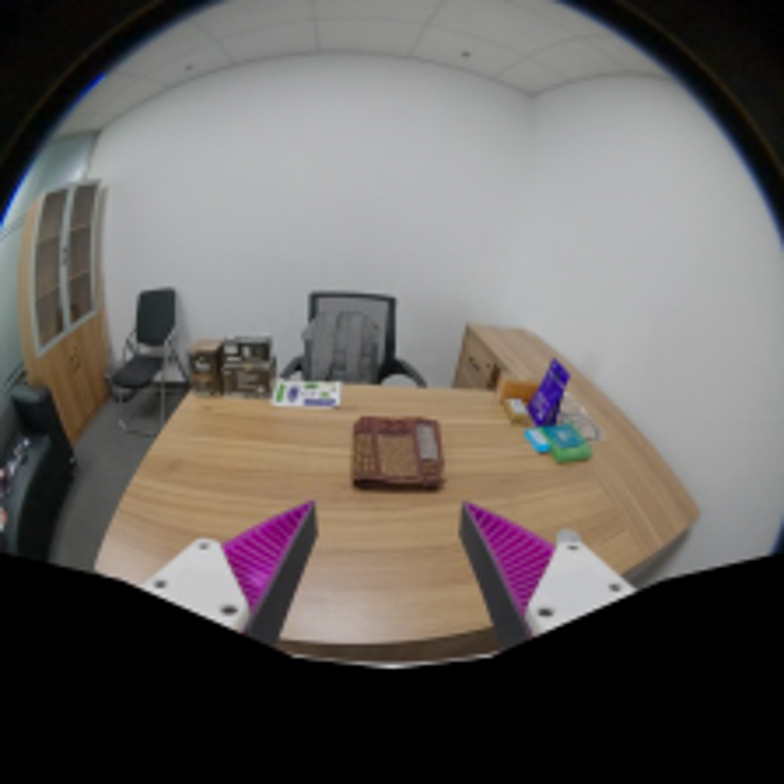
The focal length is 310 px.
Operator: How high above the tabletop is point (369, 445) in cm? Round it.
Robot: Its height is 4 cm.
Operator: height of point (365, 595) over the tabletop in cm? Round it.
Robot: Its height is 0 cm.
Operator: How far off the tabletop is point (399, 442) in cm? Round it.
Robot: It's 4 cm up.
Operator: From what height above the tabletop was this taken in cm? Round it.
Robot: It's 47 cm up.
